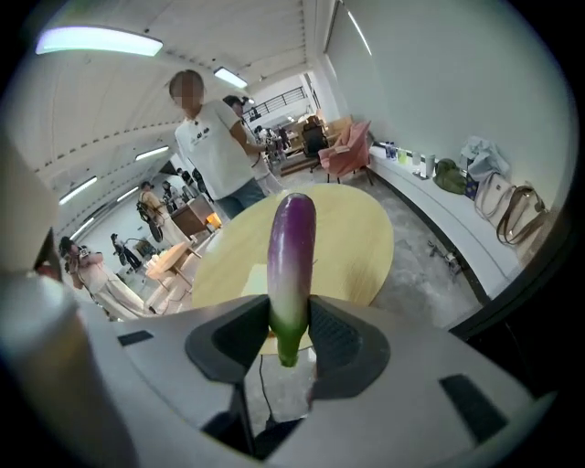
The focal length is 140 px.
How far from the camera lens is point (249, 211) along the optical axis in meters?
0.588

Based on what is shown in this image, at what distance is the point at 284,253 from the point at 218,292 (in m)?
0.292

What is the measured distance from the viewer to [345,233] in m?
0.289

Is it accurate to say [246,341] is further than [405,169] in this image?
No

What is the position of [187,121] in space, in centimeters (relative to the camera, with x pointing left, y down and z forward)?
(57.5, -60.5, 53.8)

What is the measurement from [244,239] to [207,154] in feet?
1.935

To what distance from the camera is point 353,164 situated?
5.136 feet

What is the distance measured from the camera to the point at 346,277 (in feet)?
0.704

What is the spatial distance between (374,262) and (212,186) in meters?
0.877

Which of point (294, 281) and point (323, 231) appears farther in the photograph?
point (323, 231)

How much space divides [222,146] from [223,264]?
64.8 centimetres

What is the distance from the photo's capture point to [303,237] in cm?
9.9

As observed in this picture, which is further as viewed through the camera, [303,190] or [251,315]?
[303,190]

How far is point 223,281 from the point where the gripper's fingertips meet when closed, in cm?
27.4

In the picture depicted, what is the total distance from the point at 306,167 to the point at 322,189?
3267 millimetres

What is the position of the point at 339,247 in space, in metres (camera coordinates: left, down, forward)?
(-0.098, 0.036, 0.269)

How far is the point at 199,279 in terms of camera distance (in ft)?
1.160

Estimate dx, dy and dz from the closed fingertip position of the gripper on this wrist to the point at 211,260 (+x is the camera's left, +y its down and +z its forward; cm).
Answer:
(24.9, 4.9, 29.6)

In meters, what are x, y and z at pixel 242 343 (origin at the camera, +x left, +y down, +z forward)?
(0.031, 0.073, 0.071)

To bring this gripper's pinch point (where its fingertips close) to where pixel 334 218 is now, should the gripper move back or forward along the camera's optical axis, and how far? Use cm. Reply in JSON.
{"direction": "forward", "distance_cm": 23.5}

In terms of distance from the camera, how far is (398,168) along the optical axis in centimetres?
113.2

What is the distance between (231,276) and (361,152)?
189.9cm

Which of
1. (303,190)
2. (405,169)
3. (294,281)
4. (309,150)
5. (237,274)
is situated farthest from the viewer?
(309,150)

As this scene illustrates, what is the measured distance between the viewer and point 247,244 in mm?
398

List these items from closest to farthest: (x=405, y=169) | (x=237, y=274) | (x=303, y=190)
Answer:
(x=237, y=274)
(x=303, y=190)
(x=405, y=169)

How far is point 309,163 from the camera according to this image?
3279 mm

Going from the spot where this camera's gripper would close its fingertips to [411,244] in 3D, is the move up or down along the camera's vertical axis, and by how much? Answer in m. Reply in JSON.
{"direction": "down", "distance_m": 0.065}
